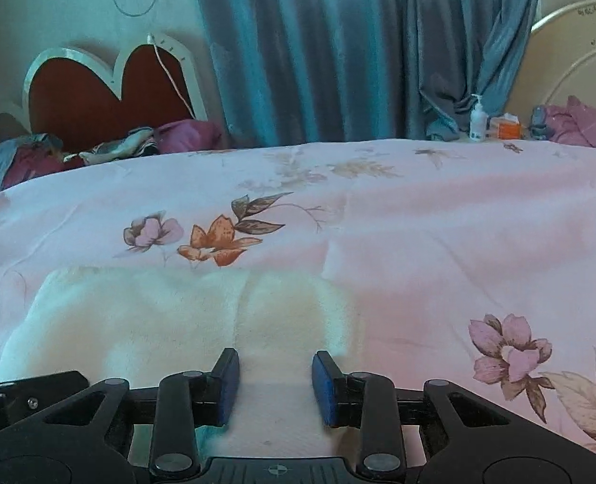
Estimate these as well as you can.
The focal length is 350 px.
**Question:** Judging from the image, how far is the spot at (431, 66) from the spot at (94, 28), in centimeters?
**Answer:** Approximately 143.5cm.

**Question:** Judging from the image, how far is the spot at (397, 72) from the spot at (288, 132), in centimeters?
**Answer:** Approximately 49.6cm.

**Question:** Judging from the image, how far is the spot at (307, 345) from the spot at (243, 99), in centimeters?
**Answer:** Approximately 137.2cm.

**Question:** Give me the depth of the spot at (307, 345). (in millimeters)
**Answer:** Around 135mm.

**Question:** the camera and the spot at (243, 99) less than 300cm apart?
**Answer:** yes

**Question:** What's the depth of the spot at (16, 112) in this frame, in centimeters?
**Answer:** Maybe 138.2cm.

